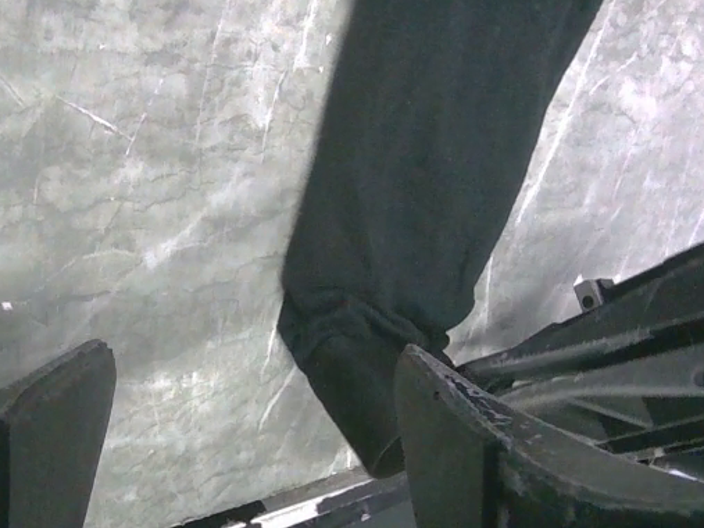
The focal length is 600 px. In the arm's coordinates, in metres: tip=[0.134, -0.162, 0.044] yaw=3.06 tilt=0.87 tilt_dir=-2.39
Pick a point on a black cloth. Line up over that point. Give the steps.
Black cloth: at (471, 13)
Spot straight below the gripper: (175, 311)
Offset right in the picture: about 0.112 m
Offset up in the picture: about 0.091 m
Picture right, in the arm's axes = (cos(yaw), sin(yaw)) = (cos(3.06), sin(3.06)) = (-0.997, 0.082)
Picture up, in the arm's axes = (-sin(yaw), cos(yaw)) = (-0.082, -0.997)
Move = offset right * picture right + offset up * picture up = 0.112 * (-0.997, 0.082) + 0.091 * (-0.082, -0.997) = (-0.119, -0.082) m
Goal = tip + move = (0.134, -0.162) + (-0.119, -0.082) = (0.015, -0.244) m
Length of the move = sqrt((-0.119)^2 + (-0.082)^2) = 0.145 m
Already lined up (within 0.02 m)? 0.145 >= 0.02, so no
